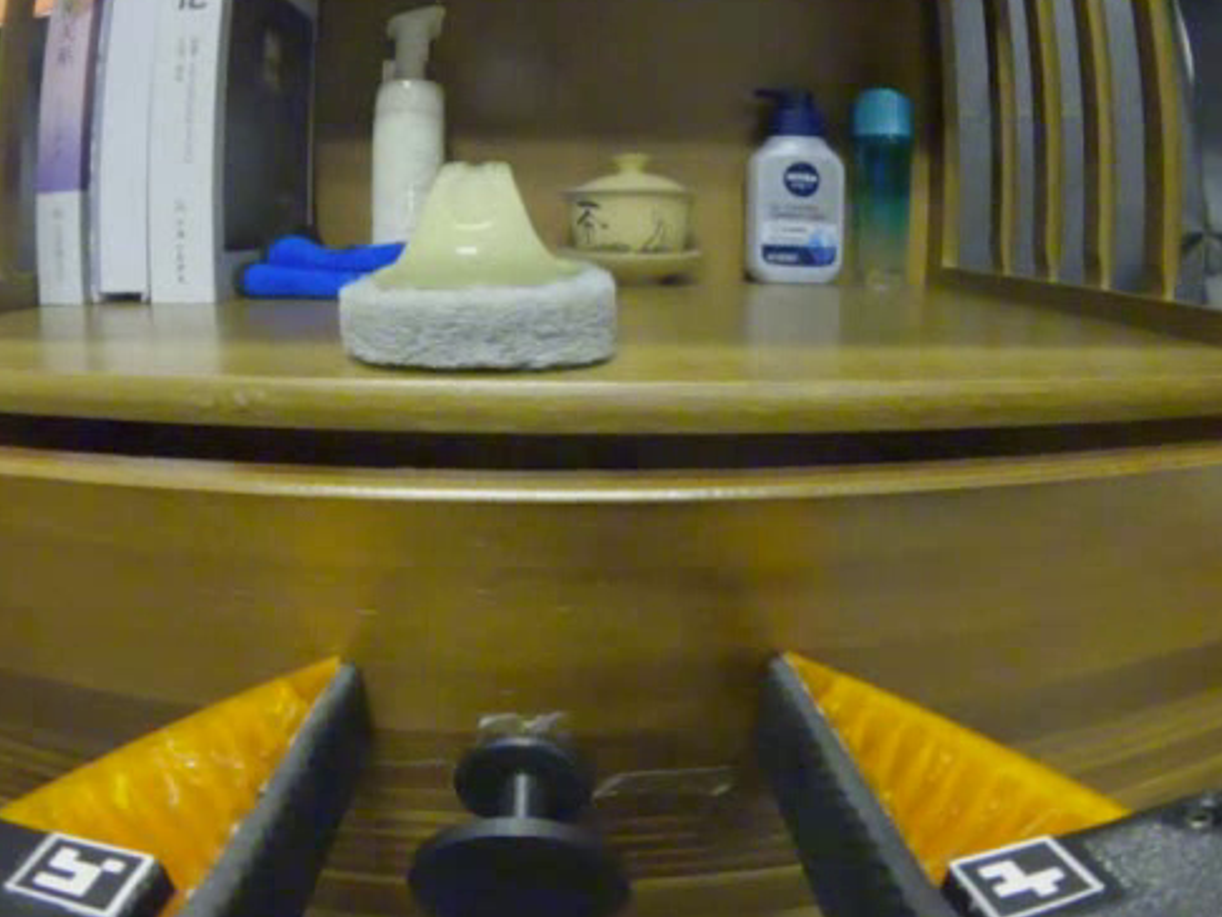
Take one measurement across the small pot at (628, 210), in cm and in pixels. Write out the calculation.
Actual size ≈ 6.5 cm
Opposite edges: (568, 206), (689, 199)
Size in pixels = √((689 - 568)² + (206 - 199)²) = 121 px
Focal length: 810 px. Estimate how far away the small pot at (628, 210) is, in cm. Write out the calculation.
Depth = focal length × actual size / size in pixels = 810 × 6.5 / 121 = 43.5 cm
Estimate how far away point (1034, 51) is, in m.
0.36
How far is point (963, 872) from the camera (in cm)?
6.6
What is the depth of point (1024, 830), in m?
0.08
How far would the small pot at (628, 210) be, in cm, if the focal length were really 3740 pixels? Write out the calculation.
Depth = focal length × actual size / size in pixels = 3740 × 6.5 / 121 = 200.9 cm
